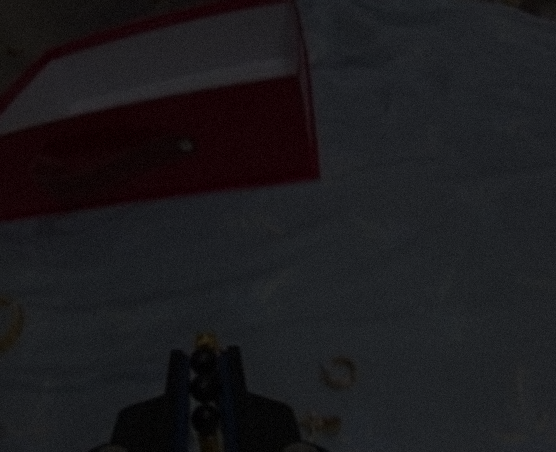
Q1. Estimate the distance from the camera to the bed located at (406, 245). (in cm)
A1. 30.2 centimetres.

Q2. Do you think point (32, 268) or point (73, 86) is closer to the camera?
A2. Point (32, 268).

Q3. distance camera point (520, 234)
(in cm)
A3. 29.3 centimetres.

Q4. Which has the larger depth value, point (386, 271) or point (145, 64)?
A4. Point (145, 64).

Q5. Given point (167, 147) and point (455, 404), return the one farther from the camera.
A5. Point (167, 147).

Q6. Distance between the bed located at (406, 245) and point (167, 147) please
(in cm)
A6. 19.4 centimetres.

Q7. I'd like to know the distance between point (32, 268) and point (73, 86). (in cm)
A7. 33.3 centimetres.

